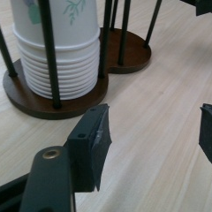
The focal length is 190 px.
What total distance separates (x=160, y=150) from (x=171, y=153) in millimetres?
11

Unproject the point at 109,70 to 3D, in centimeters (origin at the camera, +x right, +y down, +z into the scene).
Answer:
(0.5, -4.5, 24.5)

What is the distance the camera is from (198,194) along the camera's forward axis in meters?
0.150

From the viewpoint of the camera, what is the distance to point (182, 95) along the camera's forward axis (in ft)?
0.764

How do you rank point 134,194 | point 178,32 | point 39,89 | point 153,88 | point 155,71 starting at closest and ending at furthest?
point 134,194 < point 39,89 < point 153,88 < point 155,71 < point 178,32

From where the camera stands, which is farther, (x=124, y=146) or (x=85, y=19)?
(x=124, y=146)

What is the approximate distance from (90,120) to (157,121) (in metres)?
0.131

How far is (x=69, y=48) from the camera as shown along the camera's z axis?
15.9 cm

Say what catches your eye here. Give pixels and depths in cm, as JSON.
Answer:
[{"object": "cups", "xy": [60, 53], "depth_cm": 16.0}]

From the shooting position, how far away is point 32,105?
0.621 feet

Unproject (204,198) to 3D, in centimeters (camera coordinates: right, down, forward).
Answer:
(8.1, 7.7, 14.7)

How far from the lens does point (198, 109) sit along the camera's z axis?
0.218 metres

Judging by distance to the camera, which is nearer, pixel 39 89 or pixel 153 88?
pixel 39 89

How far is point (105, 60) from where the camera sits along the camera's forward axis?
8.35 inches

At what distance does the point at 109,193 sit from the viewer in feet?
0.486

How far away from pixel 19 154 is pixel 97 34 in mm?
123

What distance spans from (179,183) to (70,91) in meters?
0.129

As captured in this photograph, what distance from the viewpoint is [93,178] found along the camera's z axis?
0.076m
